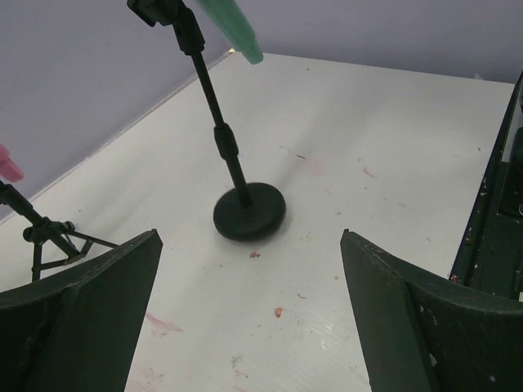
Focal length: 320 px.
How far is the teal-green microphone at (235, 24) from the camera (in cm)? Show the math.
Physical size ≈ 2.9 cm
Edges: (223, 34), (245, 17)
Apparent size = √((245 − 223)² + (34 − 17)²) = 28 px
Distance = focal length × physical size / apparent size = 320 × 2.9 / 28 = 33.1 cm
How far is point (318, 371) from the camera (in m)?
0.342
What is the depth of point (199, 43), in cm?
31.6
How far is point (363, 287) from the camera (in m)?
0.118
